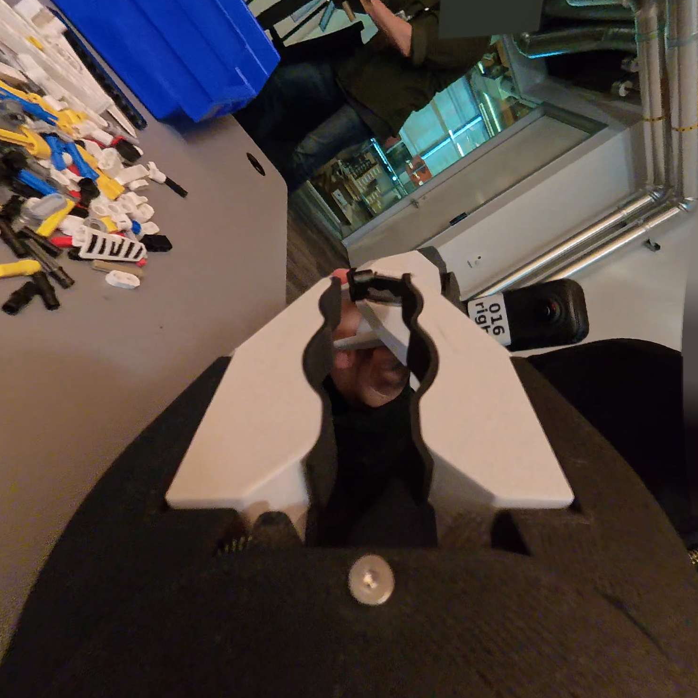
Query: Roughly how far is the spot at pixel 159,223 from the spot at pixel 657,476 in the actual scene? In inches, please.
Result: around 14.9 inches
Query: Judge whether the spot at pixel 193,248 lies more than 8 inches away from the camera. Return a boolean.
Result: true
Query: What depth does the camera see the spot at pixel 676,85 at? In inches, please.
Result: around 76.9 inches
